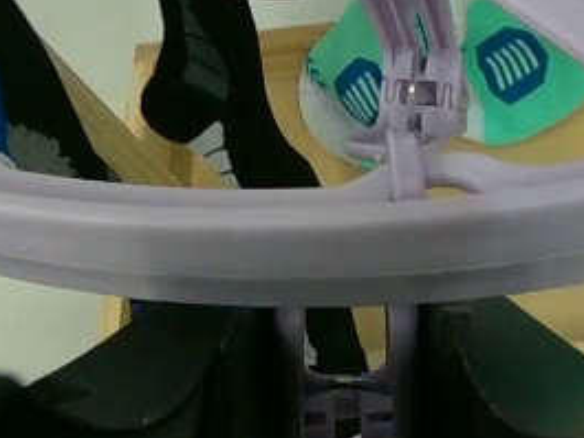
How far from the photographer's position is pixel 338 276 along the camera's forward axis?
3.44 inches

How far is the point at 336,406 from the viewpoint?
0.362 feet

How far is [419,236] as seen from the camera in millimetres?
83

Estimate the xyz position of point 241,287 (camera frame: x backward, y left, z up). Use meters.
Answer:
(-0.090, 0.005, -0.007)

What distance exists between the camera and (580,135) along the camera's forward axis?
0.531 meters

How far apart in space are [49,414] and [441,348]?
0.204ft

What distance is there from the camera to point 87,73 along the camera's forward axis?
67.3 cm

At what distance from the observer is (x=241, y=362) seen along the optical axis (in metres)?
0.086

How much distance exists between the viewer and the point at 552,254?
8.9cm

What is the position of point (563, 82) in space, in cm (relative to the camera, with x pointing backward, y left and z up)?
(-52.3, -16.9, 8.5)

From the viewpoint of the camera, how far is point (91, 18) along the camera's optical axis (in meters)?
0.696

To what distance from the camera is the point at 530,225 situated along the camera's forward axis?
0.283 feet

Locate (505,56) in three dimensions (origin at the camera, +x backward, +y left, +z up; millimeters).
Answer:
(-527, -134, 102)
